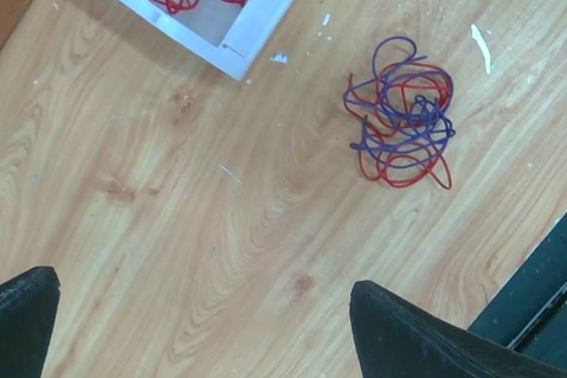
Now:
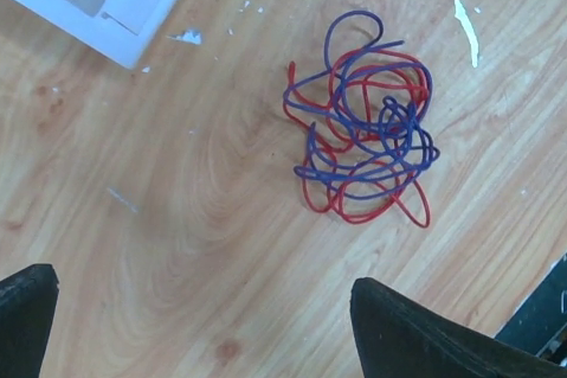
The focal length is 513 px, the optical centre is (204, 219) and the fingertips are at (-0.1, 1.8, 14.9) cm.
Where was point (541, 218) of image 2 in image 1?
[545, 185]
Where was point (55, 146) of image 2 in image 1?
[184, 135]
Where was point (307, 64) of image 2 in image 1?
[362, 74]
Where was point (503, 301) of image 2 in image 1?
[516, 249]
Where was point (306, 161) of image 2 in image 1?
[361, 143]
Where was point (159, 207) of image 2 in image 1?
[255, 178]
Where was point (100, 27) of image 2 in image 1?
[221, 53]
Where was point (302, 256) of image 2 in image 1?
[359, 213]
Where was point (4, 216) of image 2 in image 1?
[147, 184]
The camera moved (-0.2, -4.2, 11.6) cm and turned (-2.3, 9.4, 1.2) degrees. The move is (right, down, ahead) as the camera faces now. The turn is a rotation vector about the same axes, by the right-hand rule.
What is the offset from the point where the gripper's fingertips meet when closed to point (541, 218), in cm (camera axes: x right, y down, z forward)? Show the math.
Match in image 1: (545, 185)
Lens distortion: small
Corrected for the turn = (545, 185) rotated by (2.3, -9.4, -1.2) degrees = (435, 162)
Disparity in x = 435 - 541 = -106 px
Pixels from centre = 435 - 204 = 231 px
Depth = (focal length · move right - pixels from centre · move ahead) / disparity = (513 · (-0.2) - 231 · 11.6) / (-106) = (-102.6 - 2679.6) / (-106) = -2782.2 / (-106) = 26.2 cm
Right of the camera ≈ 17.4 cm
Down from the camera ≈ -0.1 cm
Offset = (right, down, depth) - fingertips = (17.4, -0.1, 26.2) - (-0.1, 1.8, 14.9) = (17.5, -1.9, 11.3) cm
Is that point where the fingertips would close? no
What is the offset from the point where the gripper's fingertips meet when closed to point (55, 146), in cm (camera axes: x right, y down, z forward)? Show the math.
Match in image 1: (184, 135)
Lens distortion: small
Corrected for the turn = (184, 135) rotated by (2.3, -9.4, -1.2) degrees = (96, 113)
Disparity in x = 96 - 55 = 41 px
Pixels from centre = 96 - 204 = -108 px
Depth = (focal length · move right - pixels from centre · move ahead) / disparity = (513 · (-0.2) - (-108) · 11.6) / 41 = (-102.6 - (-1252.8)) / 41 = 1150.2 / 41 = 28.1 cm
Right of the camera = (x - centre x) · depth / focal length = (55 - 204) · 28.1 / 513 = -8.2 cm
Down from the camera = (y - centre y) · depth / focal length = (146 - 219) · 28.1 / 513 = -4.0 cm
Offset = (right, down, depth) - fingertips = (-8.2, -4.0, 28.1) - (-0.1, 1.8, 14.9) = (-8.1, -5.8, 13.2) cm
Is that point where the fingertips would close? no
